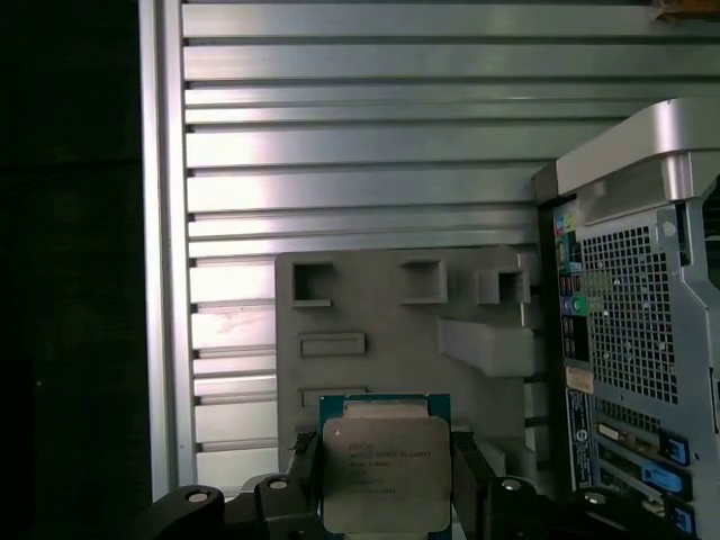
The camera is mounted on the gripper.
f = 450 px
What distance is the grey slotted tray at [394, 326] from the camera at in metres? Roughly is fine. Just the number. 0.39
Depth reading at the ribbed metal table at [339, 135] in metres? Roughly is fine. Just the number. 0.40
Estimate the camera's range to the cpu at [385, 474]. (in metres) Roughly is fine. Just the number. 0.15
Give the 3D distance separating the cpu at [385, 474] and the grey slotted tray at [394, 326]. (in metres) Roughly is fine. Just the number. 0.25
